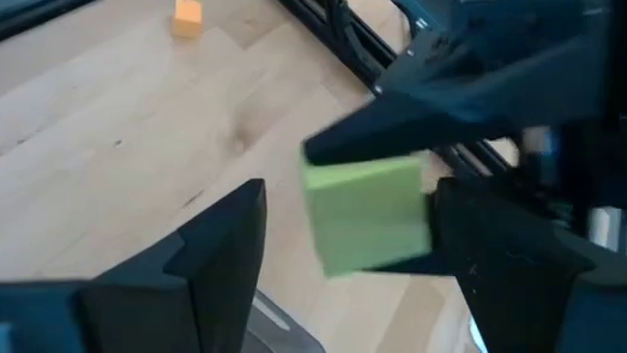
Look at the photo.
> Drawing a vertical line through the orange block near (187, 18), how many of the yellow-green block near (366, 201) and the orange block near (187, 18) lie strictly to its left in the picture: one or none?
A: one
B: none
B
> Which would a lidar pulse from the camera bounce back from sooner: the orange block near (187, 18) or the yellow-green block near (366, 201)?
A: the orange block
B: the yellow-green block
B
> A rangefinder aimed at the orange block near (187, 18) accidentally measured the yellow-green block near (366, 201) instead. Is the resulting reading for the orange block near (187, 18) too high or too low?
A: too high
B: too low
B
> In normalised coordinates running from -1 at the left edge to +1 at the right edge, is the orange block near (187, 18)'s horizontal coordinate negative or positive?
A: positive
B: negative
B
